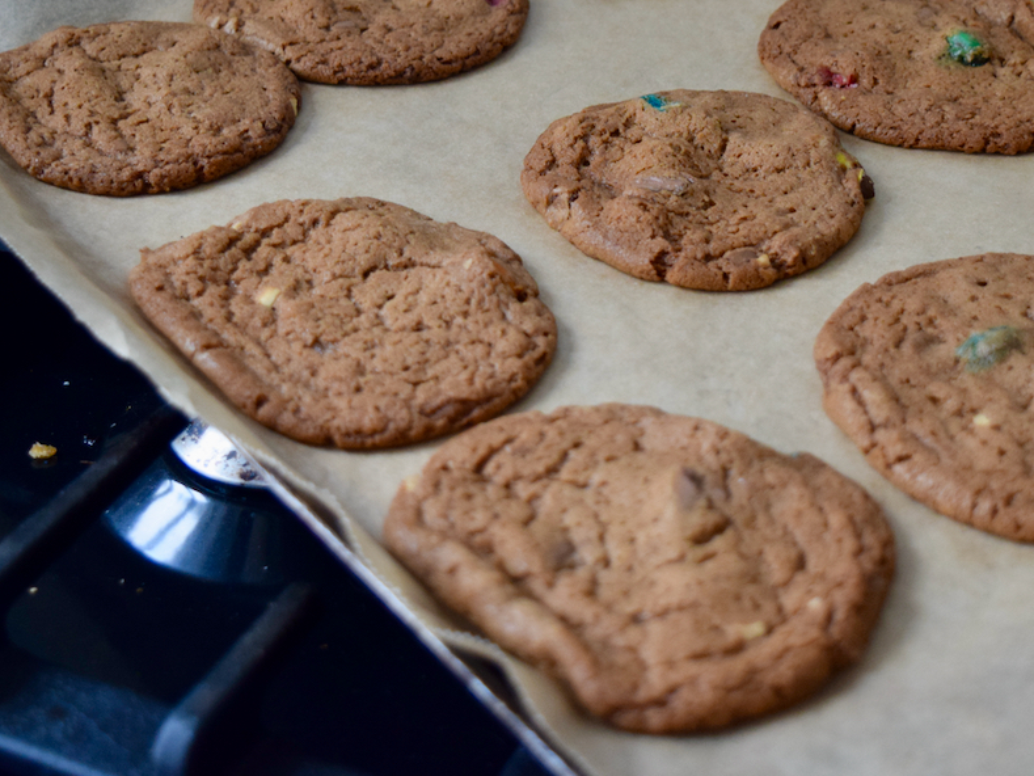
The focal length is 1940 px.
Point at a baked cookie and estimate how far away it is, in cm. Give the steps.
Location: (651, 560)
Endpoints: (395, 505), (878, 610)
Apparent size = √((878 − 395)² + (610 − 505)²) = 494 px
Real size ≈ 9.0 cm
Depth = focal length × real size ÷ apparent size = 1940 × 9.0 ÷ 494 = 35.3 cm
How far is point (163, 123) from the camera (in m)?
0.46
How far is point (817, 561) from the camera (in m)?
0.35
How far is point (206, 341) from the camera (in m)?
0.40
